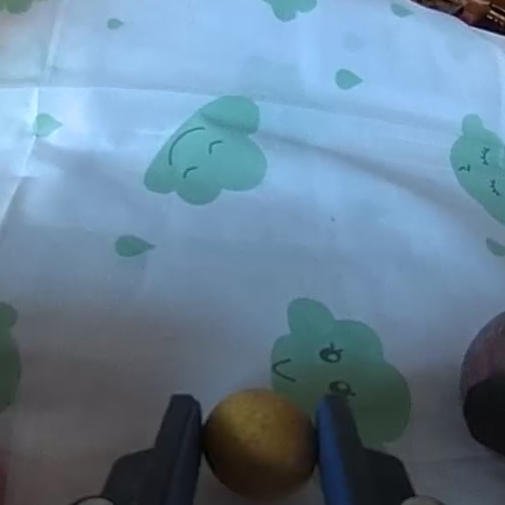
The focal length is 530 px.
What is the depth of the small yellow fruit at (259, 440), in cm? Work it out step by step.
Physical size ≈ 2.6 cm
Edges: (259, 387), (259, 501)
Apparent size = 501 − 387 = 114 px
Depth = focal length × physical size / apparent size = 530 × 2.6 / 114 = 12.1 cm
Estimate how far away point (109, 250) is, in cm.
18.4
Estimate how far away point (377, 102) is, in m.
0.259
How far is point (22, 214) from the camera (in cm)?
18.8
